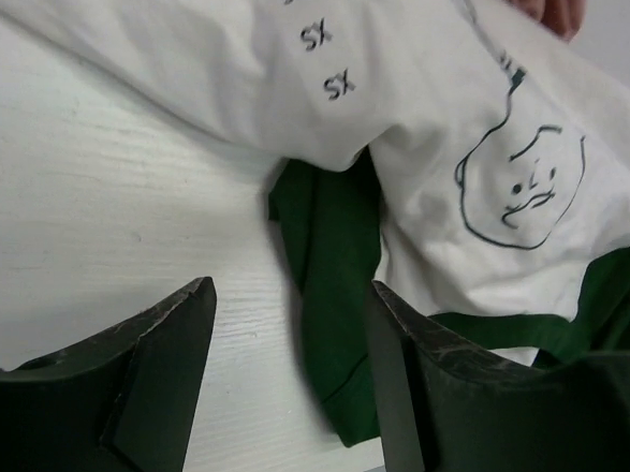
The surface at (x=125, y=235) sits 0.17 m from the camera.
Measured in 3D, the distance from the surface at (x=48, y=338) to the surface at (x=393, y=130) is 0.15 m.
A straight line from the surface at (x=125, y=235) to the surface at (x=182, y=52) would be 0.07 m long.
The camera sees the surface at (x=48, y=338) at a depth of 0.15 m.
